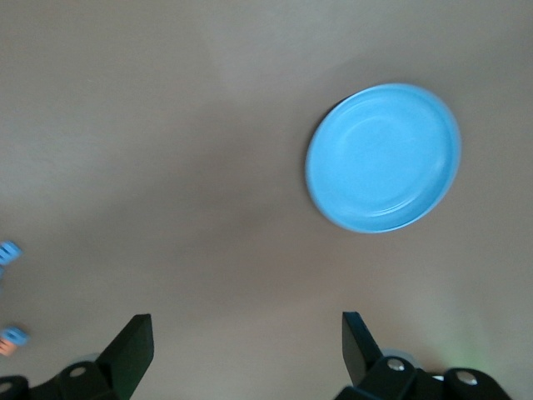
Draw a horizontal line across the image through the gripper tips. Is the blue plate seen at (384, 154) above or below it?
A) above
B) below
A
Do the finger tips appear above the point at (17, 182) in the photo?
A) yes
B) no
B
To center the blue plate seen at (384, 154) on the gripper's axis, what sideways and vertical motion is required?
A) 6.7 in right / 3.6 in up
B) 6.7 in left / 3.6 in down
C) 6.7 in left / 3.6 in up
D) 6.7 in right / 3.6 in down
A
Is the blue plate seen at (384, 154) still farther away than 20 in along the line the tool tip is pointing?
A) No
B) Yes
A
